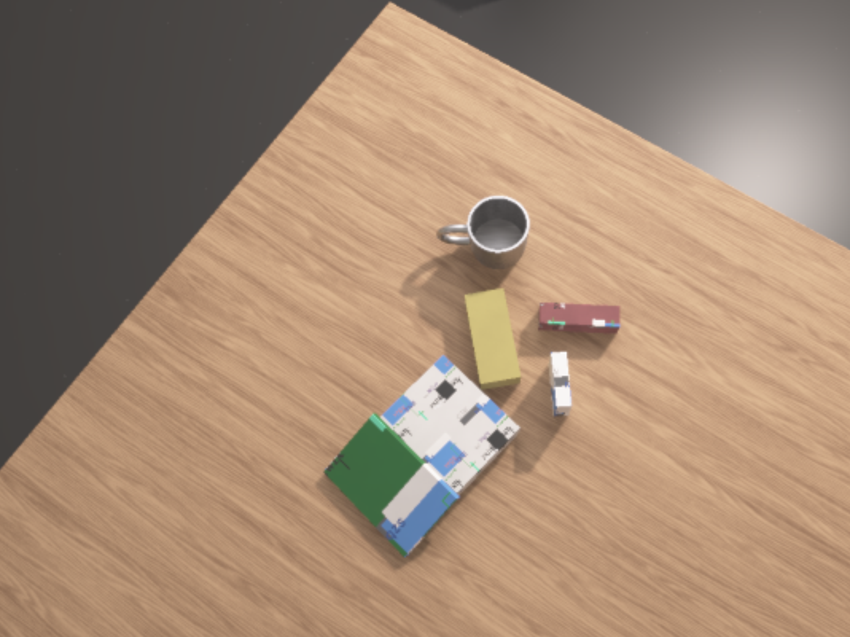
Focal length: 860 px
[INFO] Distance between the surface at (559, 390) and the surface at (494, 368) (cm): 8 cm
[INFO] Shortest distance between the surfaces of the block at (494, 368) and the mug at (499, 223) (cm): 3 cm
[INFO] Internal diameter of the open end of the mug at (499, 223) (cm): 7 cm
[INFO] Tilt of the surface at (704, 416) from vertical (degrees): 90 degrees
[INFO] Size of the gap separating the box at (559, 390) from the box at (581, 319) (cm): 4 cm
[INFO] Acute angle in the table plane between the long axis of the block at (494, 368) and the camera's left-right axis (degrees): 81 degrees
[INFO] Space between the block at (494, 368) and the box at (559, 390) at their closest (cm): 3 cm
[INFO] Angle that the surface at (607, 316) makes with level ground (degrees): 0 degrees
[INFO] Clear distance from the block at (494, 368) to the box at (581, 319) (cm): 3 cm
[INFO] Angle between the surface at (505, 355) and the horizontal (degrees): 0 degrees
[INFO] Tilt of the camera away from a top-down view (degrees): 19 degrees
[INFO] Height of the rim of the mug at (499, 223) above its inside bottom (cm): 5 cm
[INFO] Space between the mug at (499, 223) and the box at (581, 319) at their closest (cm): 6 cm
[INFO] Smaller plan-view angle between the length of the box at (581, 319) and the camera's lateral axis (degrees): 4 degrees
